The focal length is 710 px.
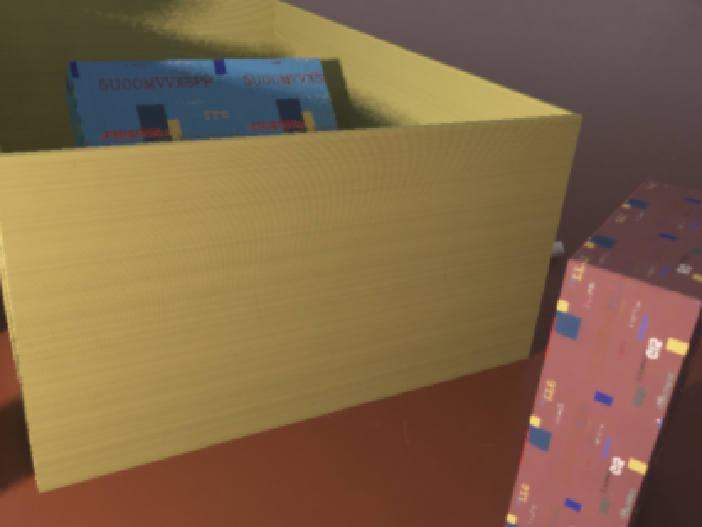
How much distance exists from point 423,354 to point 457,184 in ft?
0.470

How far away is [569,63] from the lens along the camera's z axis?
1999mm

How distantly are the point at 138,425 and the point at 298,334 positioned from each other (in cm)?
11.9

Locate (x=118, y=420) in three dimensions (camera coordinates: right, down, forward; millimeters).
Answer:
(-147, 99, 455)

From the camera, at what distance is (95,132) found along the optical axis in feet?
2.230

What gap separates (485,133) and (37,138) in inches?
26.10

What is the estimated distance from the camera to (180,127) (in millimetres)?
716

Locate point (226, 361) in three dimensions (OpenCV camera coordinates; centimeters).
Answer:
(-8.3, 6.5, 47.4)

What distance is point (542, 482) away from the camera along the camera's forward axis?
37.0 cm

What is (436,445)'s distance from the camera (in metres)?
0.518

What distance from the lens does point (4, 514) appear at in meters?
0.434

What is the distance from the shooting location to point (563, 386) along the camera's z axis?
1.127ft

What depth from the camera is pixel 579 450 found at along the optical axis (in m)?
0.351

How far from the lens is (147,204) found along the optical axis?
1.313 ft

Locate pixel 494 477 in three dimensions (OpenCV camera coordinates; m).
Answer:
(0.099, 0.148, 0.493)

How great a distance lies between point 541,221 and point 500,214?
4.5 cm
